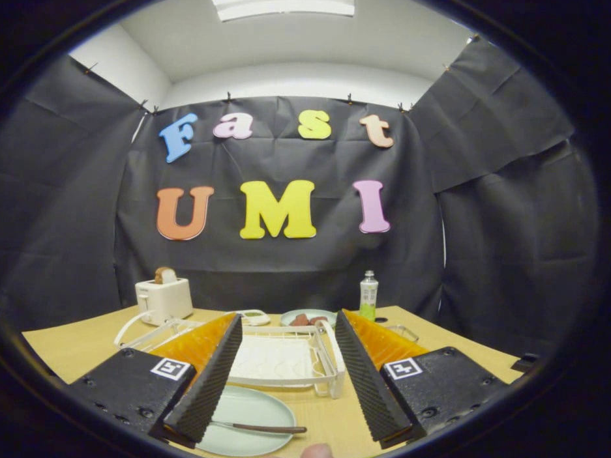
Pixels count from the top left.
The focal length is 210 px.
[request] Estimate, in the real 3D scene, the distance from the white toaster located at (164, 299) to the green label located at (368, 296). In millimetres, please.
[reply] 661 mm
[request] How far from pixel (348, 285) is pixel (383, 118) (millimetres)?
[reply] 1216 mm
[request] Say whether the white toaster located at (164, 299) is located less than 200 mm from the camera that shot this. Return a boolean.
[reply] false
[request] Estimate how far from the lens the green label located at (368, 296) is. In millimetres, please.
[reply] 635 mm
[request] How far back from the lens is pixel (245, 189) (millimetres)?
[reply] 969 mm
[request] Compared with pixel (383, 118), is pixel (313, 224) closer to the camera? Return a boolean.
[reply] true
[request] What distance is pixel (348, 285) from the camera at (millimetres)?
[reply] 938 mm
